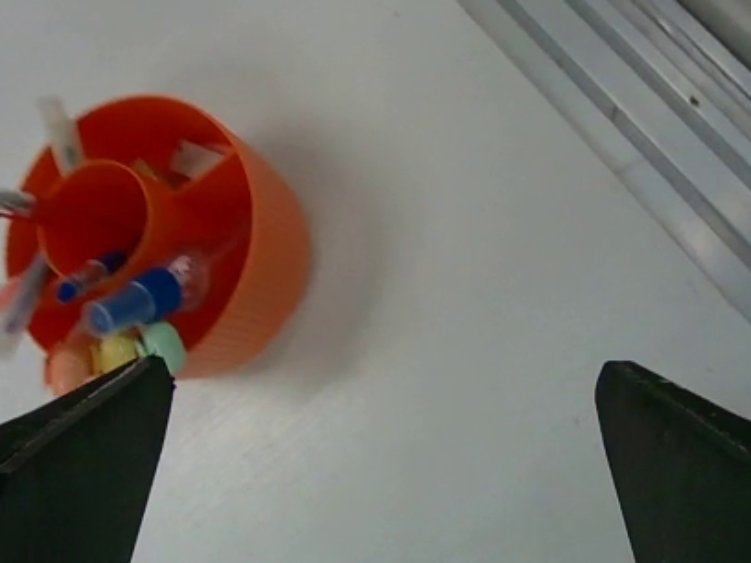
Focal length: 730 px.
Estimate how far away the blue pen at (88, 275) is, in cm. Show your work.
Actual size ≈ 4.3 cm
Edge pixels: (57, 297), (122, 252)
Size in pixels = √((122 - 57)² + (297 - 252)²) = 79 px
Distance = focal length · actual size / size in pixels = 730 · 4.3 / 79 = 39.7 cm
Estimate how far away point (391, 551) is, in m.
0.40
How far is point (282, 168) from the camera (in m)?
0.46
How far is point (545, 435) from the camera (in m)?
0.39
